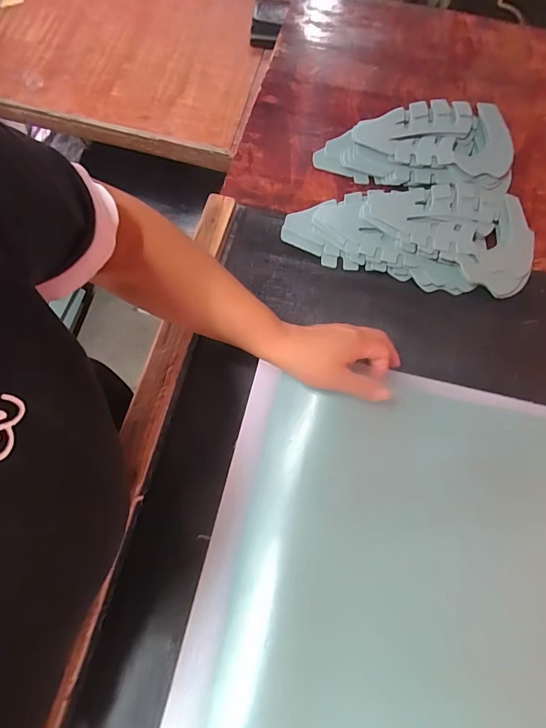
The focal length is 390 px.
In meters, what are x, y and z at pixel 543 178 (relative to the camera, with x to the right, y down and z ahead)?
(0.345, -0.237, 0.493)

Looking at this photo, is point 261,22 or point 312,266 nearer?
point 312,266

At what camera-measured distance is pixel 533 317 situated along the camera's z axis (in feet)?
1.420

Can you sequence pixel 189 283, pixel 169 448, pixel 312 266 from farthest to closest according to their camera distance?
pixel 312 266 > pixel 169 448 > pixel 189 283

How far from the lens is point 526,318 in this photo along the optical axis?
43.3cm

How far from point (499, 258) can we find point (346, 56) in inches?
15.29

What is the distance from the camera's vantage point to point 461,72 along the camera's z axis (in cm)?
53.8

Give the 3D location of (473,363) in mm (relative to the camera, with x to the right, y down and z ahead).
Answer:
(222, -1, 429)

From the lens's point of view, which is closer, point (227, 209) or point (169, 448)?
point (169, 448)

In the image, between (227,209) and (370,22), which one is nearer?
(227,209)

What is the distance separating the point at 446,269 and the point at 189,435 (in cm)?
34.1

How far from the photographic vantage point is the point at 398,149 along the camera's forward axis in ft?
1.588

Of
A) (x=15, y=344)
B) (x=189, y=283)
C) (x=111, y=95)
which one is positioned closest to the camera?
(x=15, y=344)

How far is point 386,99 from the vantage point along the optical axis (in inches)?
20.73

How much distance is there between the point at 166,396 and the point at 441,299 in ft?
1.064

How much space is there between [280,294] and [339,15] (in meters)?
0.480

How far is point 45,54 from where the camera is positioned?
820 mm

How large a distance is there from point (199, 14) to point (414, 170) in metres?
0.741

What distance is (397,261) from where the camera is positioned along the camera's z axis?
445mm

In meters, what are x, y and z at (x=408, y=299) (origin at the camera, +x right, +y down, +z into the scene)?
(0.156, -0.074, 0.443)

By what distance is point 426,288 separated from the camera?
44.2cm

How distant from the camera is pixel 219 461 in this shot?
1.360 ft

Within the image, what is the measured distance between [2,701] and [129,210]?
0.312m
